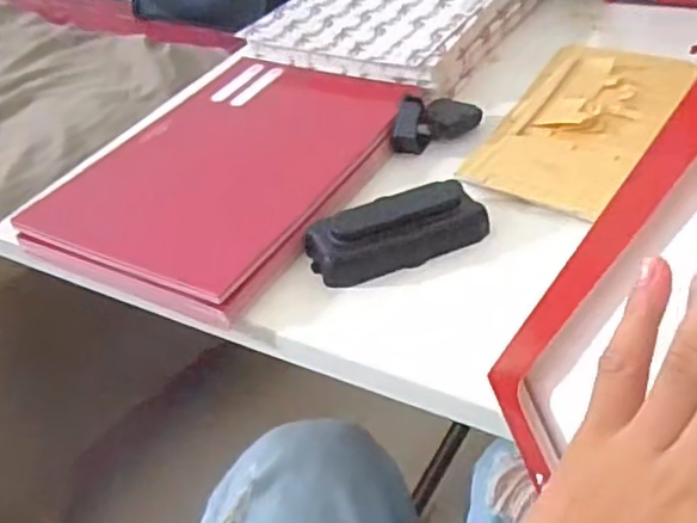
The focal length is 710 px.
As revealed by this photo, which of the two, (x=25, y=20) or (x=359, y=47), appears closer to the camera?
(x=359, y=47)

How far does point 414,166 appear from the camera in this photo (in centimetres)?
49.7

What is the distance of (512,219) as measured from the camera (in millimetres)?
447

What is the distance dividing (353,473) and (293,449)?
0.132ft

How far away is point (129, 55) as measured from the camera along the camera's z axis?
3.140 ft

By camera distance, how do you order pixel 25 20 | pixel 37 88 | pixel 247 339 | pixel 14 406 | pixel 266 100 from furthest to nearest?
pixel 25 20
pixel 37 88
pixel 14 406
pixel 266 100
pixel 247 339

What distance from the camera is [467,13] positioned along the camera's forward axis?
0.62 metres

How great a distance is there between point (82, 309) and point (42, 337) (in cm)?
5.4

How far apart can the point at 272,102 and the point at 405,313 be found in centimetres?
24.5

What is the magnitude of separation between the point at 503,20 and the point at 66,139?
48.7 cm

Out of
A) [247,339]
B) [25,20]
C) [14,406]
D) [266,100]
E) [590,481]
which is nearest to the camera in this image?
[590,481]

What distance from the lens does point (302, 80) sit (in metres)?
0.59

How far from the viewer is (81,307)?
2.556 feet

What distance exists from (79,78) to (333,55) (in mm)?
478

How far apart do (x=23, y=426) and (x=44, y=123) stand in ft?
1.12

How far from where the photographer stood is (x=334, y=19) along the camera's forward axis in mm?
635

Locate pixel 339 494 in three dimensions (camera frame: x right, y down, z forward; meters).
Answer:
(-0.005, 0.138, 0.422)

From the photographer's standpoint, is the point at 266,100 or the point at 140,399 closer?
the point at 266,100

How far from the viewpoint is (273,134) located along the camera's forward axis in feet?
1.82

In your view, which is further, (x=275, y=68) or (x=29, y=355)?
(x=29, y=355)

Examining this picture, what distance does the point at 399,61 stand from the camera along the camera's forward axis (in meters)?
0.56

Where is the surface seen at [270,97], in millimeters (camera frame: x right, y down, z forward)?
(-63, -133, 579)

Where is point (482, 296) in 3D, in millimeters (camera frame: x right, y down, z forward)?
(78, 20, 414)
